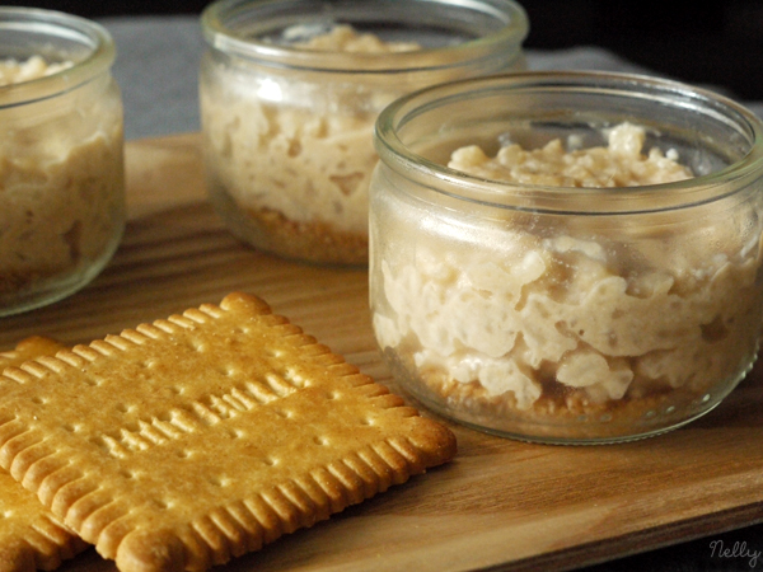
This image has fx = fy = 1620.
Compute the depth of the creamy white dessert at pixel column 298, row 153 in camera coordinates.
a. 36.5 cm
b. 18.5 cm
a
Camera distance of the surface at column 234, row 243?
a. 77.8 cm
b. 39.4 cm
b
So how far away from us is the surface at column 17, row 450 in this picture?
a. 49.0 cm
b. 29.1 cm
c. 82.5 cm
b
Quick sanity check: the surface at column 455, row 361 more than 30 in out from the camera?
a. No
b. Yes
a
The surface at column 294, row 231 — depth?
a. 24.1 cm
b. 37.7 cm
b
